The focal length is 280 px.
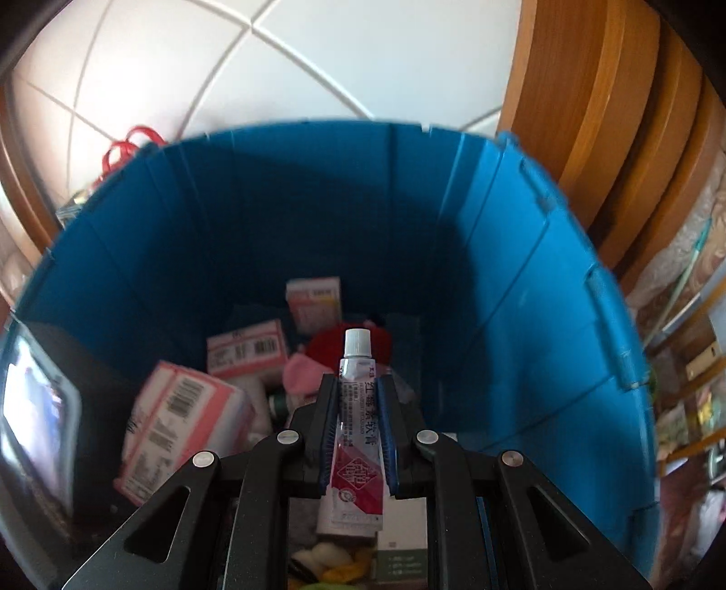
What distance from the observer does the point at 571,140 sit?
0.935ft

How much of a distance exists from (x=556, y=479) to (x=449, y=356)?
209 millimetres

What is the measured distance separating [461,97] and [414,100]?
0.278 feet

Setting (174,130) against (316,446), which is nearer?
(316,446)

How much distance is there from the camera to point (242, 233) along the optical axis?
338mm

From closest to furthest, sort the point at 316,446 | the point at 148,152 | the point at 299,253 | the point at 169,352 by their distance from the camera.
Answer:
the point at 316,446, the point at 148,152, the point at 169,352, the point at 299,253

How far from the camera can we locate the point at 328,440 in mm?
85

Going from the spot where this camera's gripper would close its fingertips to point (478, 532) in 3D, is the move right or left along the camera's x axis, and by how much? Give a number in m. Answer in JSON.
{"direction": "right", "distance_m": 0.024}

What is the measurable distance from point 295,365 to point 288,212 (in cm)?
17.7

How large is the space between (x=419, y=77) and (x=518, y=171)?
1.057 feet

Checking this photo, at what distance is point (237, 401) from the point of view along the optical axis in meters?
0.156

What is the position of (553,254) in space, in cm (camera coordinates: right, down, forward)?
(11.9, -3.2, 14.0)

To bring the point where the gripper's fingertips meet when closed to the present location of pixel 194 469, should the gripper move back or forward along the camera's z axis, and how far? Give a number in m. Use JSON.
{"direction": "back", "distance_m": 0.072}

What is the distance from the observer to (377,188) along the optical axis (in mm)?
285

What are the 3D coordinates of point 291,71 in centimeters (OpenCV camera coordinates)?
(-11.9, -41.1, 34.5)

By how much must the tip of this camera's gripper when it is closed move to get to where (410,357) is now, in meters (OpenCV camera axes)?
(0.074, 0.040, 0.281)

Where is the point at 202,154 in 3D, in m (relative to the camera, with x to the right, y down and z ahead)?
(-0.180, -0.174, 0.247)

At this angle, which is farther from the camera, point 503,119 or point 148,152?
point 503,119

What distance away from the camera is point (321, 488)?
0.218 ft

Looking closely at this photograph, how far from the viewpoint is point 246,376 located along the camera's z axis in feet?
1.080

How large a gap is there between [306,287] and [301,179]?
0.145 meters

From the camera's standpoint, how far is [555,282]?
13.9cm

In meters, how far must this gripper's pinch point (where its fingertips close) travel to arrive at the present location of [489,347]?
0.141

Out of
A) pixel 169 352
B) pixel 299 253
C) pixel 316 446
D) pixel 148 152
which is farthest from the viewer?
pixel 299 253

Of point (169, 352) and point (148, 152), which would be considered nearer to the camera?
point (148, 152)

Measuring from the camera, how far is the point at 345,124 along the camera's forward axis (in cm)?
22.8

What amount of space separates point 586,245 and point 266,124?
29.0 centimetres
